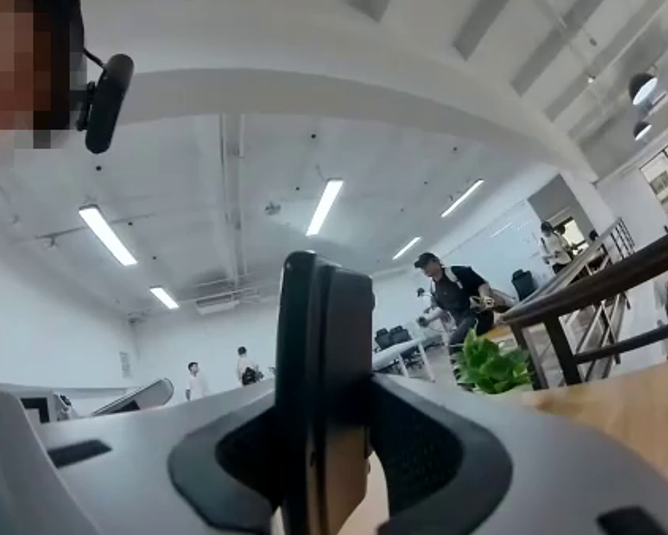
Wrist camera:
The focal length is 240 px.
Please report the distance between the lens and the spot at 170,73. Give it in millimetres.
628 millimetres
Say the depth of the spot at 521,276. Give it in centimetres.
457.8 centimetres
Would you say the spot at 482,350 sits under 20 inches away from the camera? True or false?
false
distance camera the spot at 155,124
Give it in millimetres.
1881 millimetres
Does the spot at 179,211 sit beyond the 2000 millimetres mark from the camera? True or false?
true
